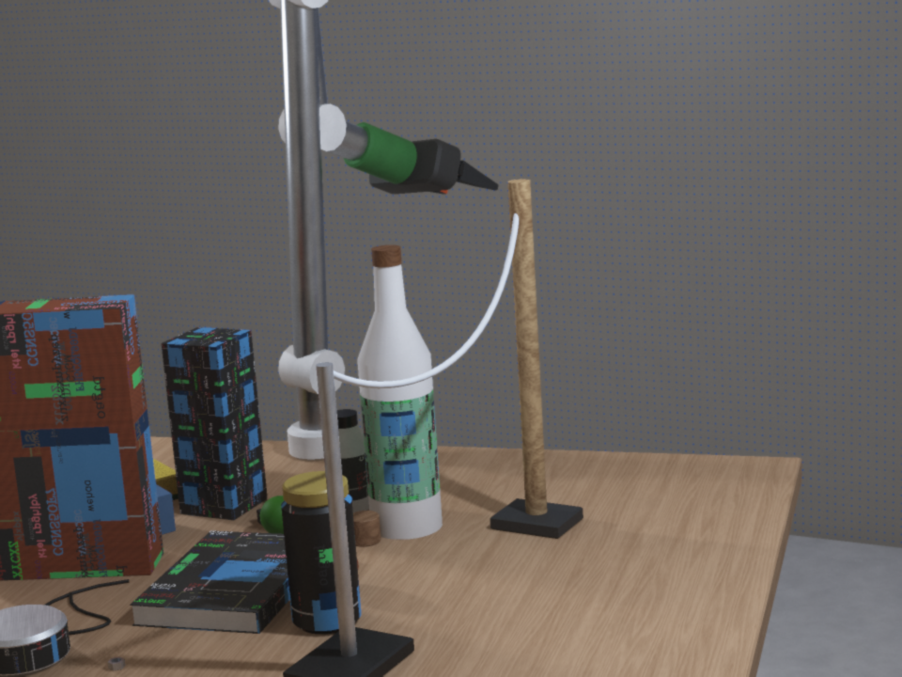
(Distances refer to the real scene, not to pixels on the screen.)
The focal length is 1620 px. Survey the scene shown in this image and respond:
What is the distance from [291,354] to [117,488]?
1.267 ft

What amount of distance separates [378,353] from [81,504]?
33.2 cm

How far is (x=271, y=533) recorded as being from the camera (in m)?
1.66

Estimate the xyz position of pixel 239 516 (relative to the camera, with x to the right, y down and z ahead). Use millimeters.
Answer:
(-232, 195, 1773)

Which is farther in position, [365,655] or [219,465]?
[219,465]

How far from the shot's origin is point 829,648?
10.929ft

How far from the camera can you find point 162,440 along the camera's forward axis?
2.06 metres

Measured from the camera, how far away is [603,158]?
3.91m

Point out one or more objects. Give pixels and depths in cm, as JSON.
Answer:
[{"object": "bottle", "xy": [398, 412], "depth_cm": 164.5}, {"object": "box", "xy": [214, 422], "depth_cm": 174.2}]

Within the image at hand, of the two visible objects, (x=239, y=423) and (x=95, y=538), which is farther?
(x=239, y=423)

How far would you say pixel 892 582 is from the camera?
362.8 centimetres

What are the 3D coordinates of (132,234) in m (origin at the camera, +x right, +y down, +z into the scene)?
(-0.914, -0.298, 4.634)

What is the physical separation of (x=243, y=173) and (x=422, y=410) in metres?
2.85

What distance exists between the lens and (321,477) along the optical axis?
4.815 feet

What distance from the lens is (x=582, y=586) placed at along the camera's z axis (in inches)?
60.42

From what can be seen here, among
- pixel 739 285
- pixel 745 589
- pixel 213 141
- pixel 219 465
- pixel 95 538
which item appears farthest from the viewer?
pixel 213 141

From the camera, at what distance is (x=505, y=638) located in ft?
4.70

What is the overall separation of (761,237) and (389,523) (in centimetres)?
228.5
